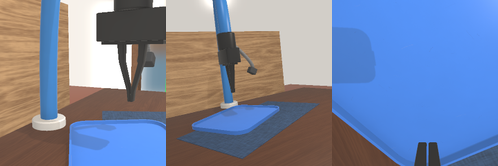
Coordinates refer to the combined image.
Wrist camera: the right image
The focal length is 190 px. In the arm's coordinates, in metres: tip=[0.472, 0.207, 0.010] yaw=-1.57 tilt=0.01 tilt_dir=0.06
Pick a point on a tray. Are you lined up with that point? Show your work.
Tray: at (434, 52)
Spot straight below the gripper: (428, 60)
Error right in the picture ≈ 0.006 m
Error up in the picture ≈ 0.009 m
Picture right, in the arm's axes = (cos(yaw), sin(yaw)) = (cos(-1.57), sin(-1.57)) = (0.001, -1.000)
Picture up, in the arm's axes = (-sin(yaw), cos(yaw)) = (1.000, 0.001)
Move = error right × picture right + error up × picture up = 0.006 × (0.001, -1.000) + 0.009 × (1.000, 0.001) = (0.009, -0.006) m
Goal = tip + move = (0.472, 0.207) + (0.009, -0.006) = (0.481, 0.201) m
Distance to move = √(0.009² + (-0.006)²) = 0.011 m
Lined up (within 0.02 m)? 0.011 < 0.02, so yes
